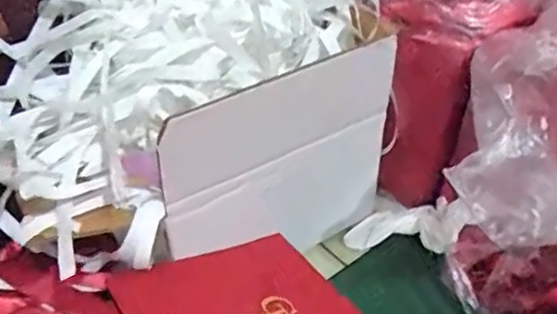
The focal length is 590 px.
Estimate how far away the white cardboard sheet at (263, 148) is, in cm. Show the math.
Edge pixels: (394, 36), (174, 258)
Physical size ≈ 22.7 cm
Size in the image = √((394 - 174)² + (258 - 36)²) = 313 px
Depth = focal length · physical size / size in the image = 590 · 22.7 / 313 = 42.8 cm
